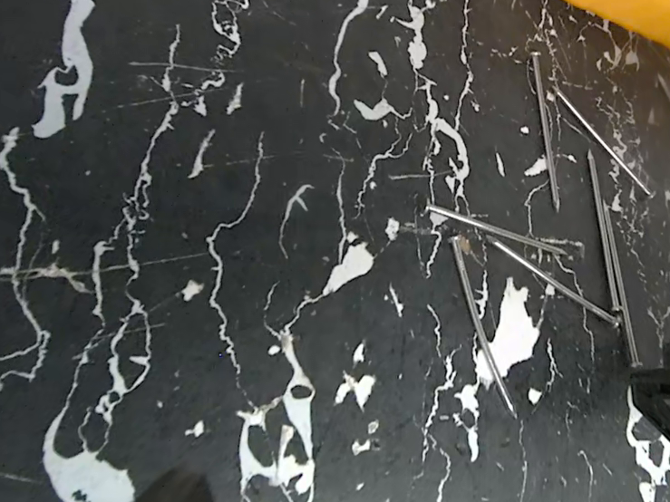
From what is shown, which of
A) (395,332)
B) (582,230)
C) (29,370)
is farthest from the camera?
(582,230)

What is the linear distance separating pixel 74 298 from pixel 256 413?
66mm

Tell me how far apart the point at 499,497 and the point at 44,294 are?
6.73 inches

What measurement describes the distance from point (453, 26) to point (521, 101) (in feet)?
0.150

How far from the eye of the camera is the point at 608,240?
0.889 ft

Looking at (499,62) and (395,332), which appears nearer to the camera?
(395,332)

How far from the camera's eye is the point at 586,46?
28.6 cm

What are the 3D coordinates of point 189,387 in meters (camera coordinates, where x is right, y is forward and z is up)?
(-0.043, 0.228, -0.040)

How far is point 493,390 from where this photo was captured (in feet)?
0.820

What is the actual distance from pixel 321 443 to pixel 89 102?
13.6 centimetres

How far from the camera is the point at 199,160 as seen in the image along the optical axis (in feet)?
0.780

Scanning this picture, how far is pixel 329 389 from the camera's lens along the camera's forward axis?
0.776ft

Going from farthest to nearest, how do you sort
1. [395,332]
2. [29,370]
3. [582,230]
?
[582,230]
[395,332]
[29,370]

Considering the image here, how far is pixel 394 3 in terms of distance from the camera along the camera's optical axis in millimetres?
264

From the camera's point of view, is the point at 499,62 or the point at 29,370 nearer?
the point at 29,370

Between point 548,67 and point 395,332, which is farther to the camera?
point 548,67

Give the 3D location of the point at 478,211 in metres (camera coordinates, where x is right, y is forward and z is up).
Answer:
(0.062, 0.259, 0.016)

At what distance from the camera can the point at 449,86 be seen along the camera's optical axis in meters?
0.265

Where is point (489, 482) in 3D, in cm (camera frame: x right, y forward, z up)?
(6.2, 24.4, -8.4)

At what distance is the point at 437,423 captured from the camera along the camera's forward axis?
0.799 feet

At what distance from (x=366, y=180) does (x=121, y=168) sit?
84 millimetres

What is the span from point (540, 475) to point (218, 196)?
163mm

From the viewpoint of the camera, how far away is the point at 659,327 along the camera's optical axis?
0.895 feet
